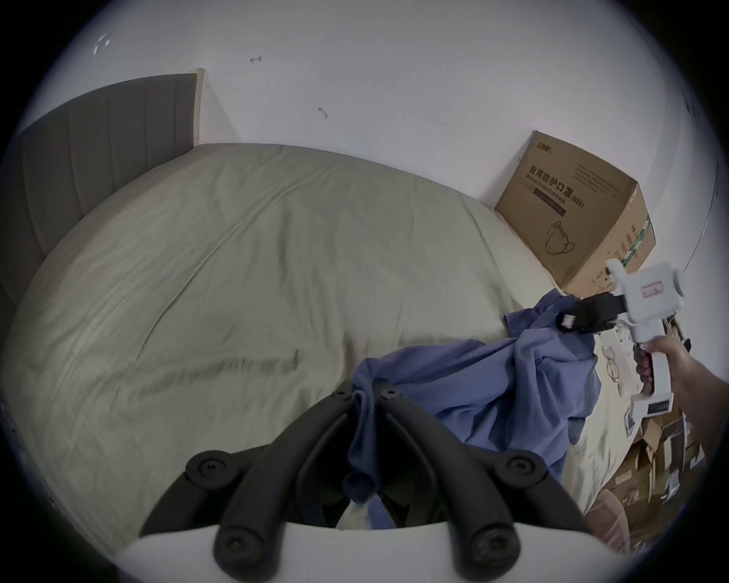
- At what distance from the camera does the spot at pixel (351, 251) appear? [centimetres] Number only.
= 32.2
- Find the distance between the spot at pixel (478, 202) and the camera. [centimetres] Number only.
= 88.3
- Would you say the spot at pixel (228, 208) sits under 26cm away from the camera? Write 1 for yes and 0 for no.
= 0
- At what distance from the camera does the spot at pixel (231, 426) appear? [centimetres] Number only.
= 13.1
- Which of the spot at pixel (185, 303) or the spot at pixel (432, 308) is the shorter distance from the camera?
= spot at pixel (185, 303)
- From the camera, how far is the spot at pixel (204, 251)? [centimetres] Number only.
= 24.3
